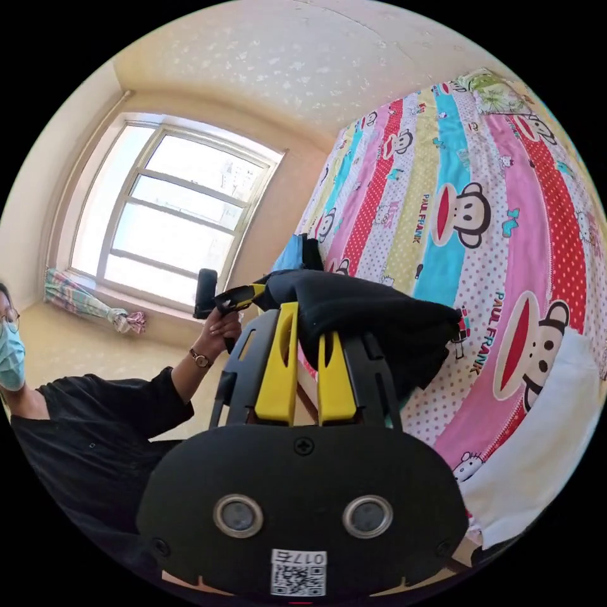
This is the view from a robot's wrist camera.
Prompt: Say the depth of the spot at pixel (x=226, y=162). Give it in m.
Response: 1.36 meters

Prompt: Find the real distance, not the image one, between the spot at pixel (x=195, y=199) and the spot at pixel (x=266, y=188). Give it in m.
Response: 0.74 meters

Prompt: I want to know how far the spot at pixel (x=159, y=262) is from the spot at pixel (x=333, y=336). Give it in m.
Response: 2.03 meters

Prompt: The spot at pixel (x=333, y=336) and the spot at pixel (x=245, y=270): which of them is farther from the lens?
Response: the spot at pixel (x=245, y=270)

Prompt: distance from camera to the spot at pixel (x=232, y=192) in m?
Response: 1.49 meters

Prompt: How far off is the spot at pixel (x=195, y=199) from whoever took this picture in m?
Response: 1.36 meters

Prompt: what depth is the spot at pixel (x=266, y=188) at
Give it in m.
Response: 1.39 meters

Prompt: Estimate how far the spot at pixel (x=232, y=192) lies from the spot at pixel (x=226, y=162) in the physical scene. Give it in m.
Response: 0.37 meters

